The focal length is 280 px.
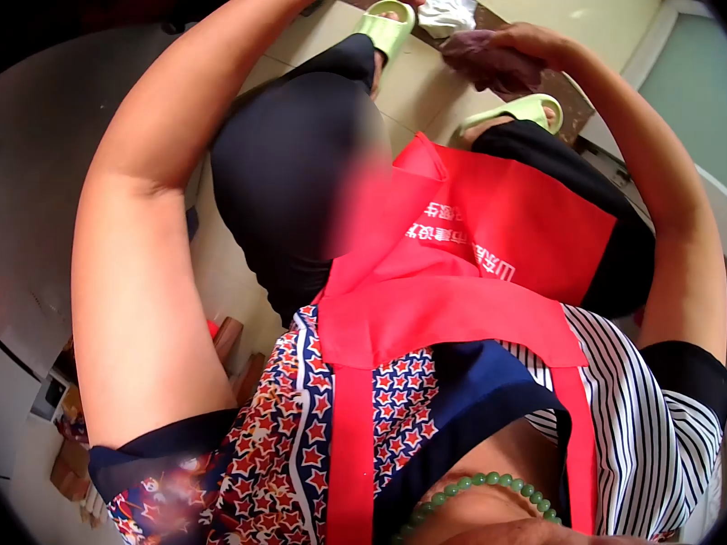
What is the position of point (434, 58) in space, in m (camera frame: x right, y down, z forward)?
(0.145, -0.445, 0.443)

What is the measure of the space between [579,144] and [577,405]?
67.2cm

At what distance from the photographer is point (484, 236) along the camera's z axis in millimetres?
332

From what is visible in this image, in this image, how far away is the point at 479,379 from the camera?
0.411 ft

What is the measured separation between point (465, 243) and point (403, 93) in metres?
0.376

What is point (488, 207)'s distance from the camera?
1.073ft

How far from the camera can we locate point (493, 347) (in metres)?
0.139

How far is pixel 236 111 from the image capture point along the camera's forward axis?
0.179 m

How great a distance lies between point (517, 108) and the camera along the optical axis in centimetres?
43.7

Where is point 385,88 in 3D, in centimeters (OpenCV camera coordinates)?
(4.5, -40.0, 51.4)

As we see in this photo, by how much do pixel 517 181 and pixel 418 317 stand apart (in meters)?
0.246

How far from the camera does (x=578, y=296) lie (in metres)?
0.247

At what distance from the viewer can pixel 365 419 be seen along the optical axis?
142 millimetres

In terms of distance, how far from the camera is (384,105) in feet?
1.783

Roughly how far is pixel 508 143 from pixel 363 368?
440 mm

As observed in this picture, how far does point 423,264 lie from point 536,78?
29.2 centimetres

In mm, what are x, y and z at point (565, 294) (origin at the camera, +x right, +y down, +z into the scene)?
(230, 26, 257)

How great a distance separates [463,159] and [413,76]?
27.2 centimetres
